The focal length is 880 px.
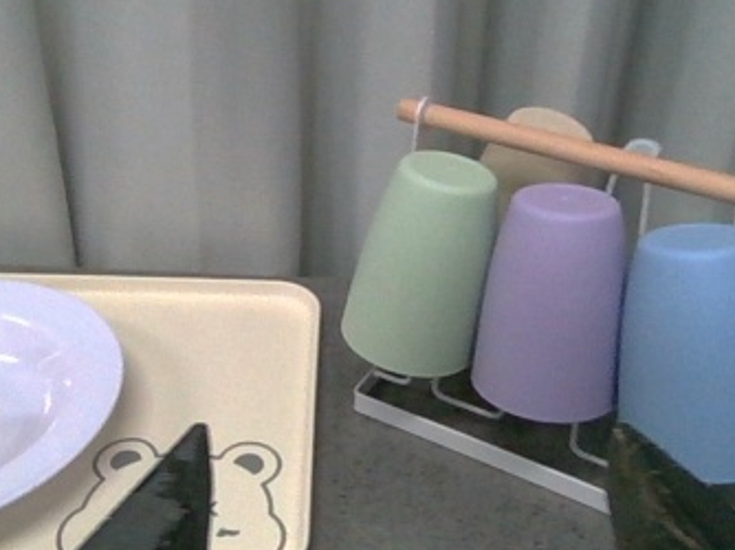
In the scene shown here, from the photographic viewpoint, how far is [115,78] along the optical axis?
59.4cm

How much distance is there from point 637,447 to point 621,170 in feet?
1.261

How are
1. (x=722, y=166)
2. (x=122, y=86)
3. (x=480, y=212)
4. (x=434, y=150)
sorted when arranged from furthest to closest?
(x=722, y=166), (x=122, y=86), (x=434, y=150), (x=480, y=212)

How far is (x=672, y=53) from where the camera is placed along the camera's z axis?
630mm

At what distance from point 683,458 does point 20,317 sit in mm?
409

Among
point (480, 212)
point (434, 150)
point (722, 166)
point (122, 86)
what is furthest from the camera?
point (722, 166)

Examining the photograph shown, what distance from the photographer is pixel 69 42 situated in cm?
59.1

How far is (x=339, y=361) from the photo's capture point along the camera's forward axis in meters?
0.592

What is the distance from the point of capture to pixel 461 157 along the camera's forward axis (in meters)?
0.475

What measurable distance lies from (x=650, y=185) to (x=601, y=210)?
0.060 m

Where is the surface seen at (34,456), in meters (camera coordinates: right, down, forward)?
(-0.176, 0.096, 0.456)

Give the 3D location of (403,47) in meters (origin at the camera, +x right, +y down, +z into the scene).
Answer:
(0.024, -0.155, 0.594)

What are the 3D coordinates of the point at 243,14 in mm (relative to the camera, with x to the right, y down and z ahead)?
(-83, -173, 574)

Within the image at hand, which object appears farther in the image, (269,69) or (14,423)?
(269,69)

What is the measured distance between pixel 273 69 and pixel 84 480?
0.980 ft

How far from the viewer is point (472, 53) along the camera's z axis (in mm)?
629

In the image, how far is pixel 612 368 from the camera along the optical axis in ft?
1.467

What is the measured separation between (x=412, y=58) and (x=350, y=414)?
243 millimetres

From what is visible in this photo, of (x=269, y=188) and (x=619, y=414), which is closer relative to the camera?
(x=619, y=414)

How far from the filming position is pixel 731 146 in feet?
2.064

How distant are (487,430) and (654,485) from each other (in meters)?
0.444

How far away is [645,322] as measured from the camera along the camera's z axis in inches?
16.36

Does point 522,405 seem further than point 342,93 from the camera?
No
